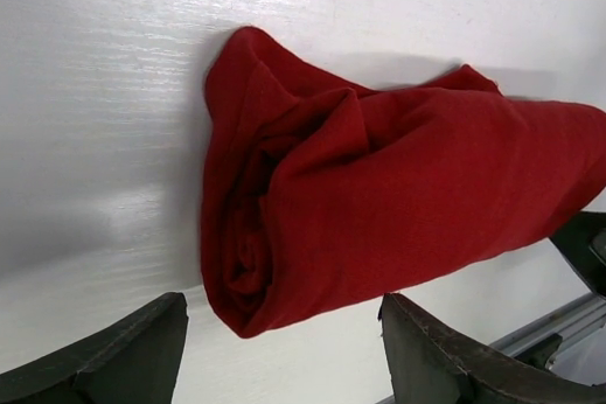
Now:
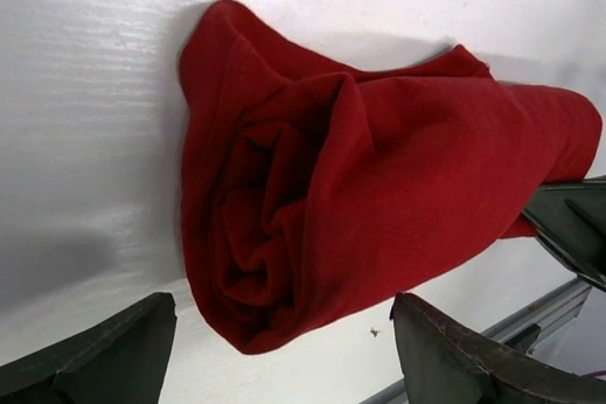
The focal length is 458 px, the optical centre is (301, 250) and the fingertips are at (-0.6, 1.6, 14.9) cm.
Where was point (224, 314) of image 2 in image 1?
[230, 305]
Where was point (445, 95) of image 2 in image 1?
[438, 104]
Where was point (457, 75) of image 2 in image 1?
[457, 88]
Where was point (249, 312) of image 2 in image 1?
[250, 302]
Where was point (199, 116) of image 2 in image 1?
[220, 131]
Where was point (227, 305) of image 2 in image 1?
[233, 297]
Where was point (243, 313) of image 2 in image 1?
[245, 304]
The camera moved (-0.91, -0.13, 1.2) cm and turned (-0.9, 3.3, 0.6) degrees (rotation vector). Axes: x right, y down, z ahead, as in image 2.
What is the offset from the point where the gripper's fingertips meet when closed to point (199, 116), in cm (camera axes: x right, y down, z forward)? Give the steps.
Same point in image 1: (220, 131)
Lens distortion: small
Without the rotation = (220, 131) rotated by (0.9, -3.3, -0.6) degrees = (191, 123)
Parallax in x = 191 - 199 = -8 px, too small to triangulate
Estimated depth: about 14.5 cm
Right of the camera = (x - centre x) * depth / focal length = (199 - 301) * 14.5 / 458 = -3.2 cm
Down from the camera = (y - centre y) * depth / focal length = (116 - 250) * 14.5 / 458 = -4.2 cm
Offset = (right, down, depth) - fingertips = (-3.2, -4.2, 14.5) - (-0.6, 1.6, 14.9) = (-2.6, -5.8, -0.4) cm
Would the fingertips close on that exact spot? no
